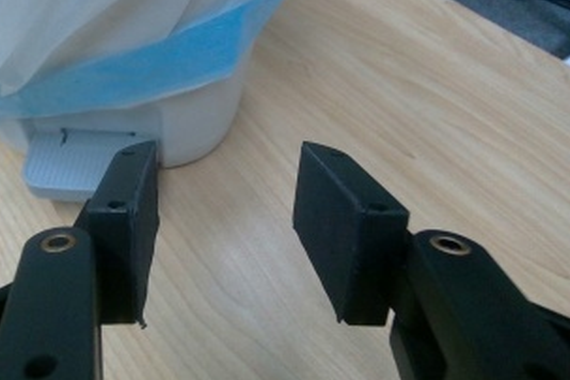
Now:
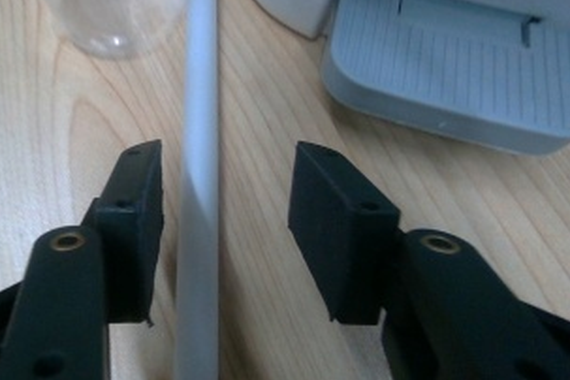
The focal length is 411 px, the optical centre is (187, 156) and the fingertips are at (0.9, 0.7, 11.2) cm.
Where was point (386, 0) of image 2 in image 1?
[57, 137]
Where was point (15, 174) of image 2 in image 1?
out of view
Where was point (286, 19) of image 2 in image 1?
[22, 152]
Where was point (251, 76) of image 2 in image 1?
[5, 190]
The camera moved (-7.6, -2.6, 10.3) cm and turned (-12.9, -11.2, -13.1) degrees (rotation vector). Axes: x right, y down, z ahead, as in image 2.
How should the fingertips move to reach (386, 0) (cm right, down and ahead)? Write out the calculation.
Match in image 1: (57, 137)
Lens distortion: small
With the camera's turn undone = (57, 137) rotated by (12.9, 11.2, 13.1) degrees = (155, 24)
Shift in x = 155 − 386 = -231 px
Pixels from centre = 155 − 187 = -32 px
Depth = (focal length × move right − pixels from centre × move ahead) ÷ shift = (411 × (-7.6) − (-32) × 10.3) ÷ (-231) = (-3123.6 − (-329.6)) ÷ (-231) = -2794 ÷ (-231) = 12.1 cm
Right of the camera = (x − centre x) × depth ÷ focal length = (386 − 187) × 12.1 ÷ 411 = 5.9 cm
Down from the camera = (y − centre y) × depth ÷ focal length = (0 − 156) × 12.1 ÷ 411 = -4.6 cm
From the fingertips = (right, down, depth) − fingertips = (5.9, -4.6, 12.1) − (0.9, 0.7, 11.2) = (5.0, -5.3, 0.9) cm
Between the fingers? no
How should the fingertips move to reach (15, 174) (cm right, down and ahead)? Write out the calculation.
Match in image 1: out of view, so can't triangulate
Depth by eye ≈ 13.0 cm
Right of the camera = (x − centre x) × depth ÷ focal length = (15 − 187) × 13.0 ÷ 411 = -5.4 cm
Down from the camera = (y − centre y) × depth ÷ focal length = (174 − 156) × 13.0 ÷ 411 = 0.6 cm
From the fingertips = (right, down, depth) − fingertips = (-5.4, 0.6, 13.0) − (0.9, 0.7, 11.2) = (-6.3, -0.1, 1.8) cm
Between the fingers? no
